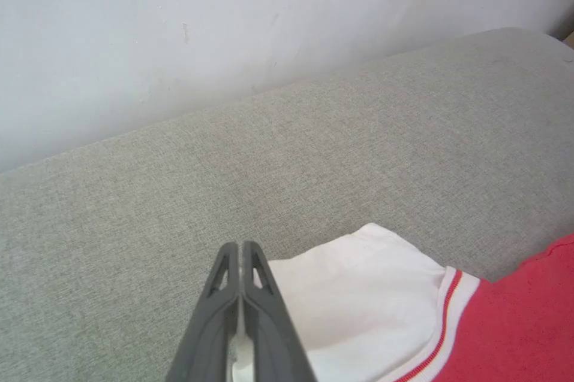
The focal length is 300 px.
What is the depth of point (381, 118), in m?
0.249
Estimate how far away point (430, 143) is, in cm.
23.6
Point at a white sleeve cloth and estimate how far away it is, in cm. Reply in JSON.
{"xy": [358, 286], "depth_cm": 16.5}
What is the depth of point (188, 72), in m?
0.322
